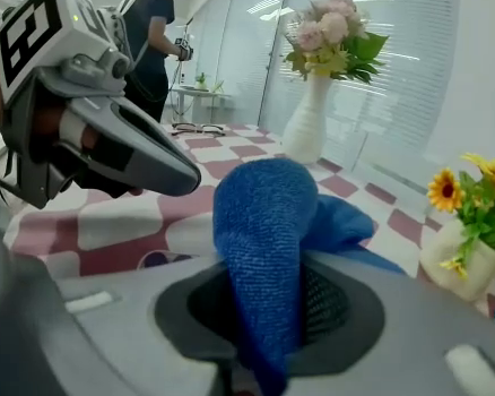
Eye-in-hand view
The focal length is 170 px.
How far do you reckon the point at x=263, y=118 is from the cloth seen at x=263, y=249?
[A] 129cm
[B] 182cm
[A] 129cm
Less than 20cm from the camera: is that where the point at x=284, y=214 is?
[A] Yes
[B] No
[A] Yes
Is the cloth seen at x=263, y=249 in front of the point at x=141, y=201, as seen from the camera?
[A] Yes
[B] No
[A] Yes
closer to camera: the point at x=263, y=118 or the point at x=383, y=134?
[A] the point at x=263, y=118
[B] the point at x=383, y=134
[B] the point at x=383, y=134
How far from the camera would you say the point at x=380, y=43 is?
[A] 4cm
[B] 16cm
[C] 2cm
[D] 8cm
[B] 16cm
